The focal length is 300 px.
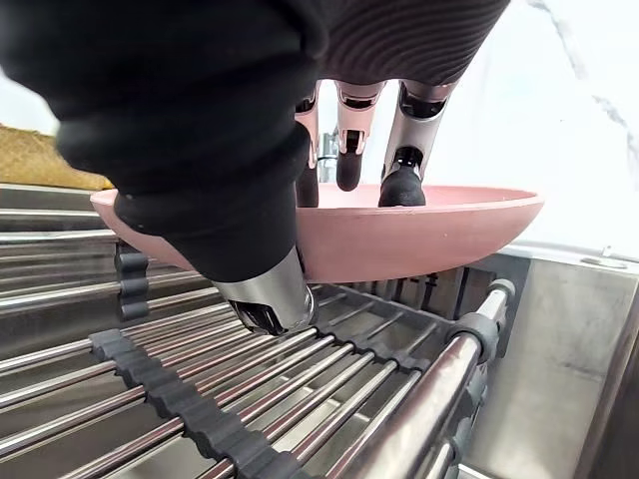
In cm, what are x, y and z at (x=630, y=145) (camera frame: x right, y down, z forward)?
(32.8, -10.9, 30.2)

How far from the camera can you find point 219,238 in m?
0.061

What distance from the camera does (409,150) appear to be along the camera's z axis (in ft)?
0.460

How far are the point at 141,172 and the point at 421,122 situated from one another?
0.117m

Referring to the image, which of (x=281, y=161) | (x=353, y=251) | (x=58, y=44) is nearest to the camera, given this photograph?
(x=58, y=44)

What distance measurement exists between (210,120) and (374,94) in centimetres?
10.3

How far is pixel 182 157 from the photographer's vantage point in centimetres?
4.7

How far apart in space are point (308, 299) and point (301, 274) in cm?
1.1

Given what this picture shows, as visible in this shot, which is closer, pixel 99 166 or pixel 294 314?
pixel 99 166

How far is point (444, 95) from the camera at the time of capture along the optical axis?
10.9 cm

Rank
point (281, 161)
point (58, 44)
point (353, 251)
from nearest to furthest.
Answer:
point (58, 44), point (281, 161), point (353, 251)

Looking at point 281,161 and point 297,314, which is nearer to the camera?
point 281,161

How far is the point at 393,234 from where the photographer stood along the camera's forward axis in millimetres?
81

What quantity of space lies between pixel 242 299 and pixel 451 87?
9.8 centimetres

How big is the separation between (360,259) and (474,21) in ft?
0.200

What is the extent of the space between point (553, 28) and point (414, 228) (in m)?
0.433

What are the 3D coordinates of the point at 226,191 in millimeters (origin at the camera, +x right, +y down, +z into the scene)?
(-15, -11, 53)

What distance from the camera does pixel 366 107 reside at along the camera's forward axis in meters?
0.139

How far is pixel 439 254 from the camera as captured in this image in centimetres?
8.9

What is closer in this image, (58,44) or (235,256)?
(58,44)

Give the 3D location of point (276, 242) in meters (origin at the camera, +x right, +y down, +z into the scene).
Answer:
(-0.008, -0.002, 0.070)

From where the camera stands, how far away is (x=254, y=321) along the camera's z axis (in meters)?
0.086

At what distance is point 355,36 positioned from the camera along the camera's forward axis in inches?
2.70
